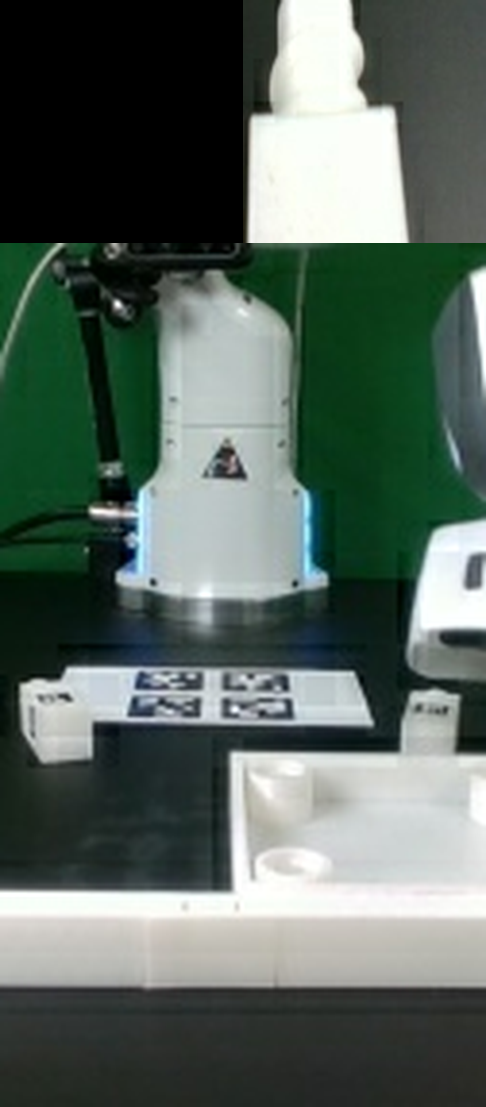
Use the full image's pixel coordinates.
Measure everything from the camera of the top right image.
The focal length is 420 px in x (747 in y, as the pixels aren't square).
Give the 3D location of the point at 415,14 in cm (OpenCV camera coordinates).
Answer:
(1.6, -1.9, 13.7)

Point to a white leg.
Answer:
[321,225]

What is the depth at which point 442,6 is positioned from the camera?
0.456 ft

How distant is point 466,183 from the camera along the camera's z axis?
122 mm

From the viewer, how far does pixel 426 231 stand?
11.7 centimetres

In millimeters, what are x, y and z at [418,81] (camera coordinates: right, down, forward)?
(16, -7, 130)

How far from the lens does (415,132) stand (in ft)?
0.409

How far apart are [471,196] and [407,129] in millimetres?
20

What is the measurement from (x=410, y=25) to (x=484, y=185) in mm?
35

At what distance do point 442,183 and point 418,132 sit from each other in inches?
0.41

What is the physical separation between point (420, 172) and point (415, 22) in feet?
0.096

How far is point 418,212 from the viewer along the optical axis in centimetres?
11.8

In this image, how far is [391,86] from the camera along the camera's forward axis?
128 mm

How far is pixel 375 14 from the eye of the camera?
0.443ft

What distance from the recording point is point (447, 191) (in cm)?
12.1
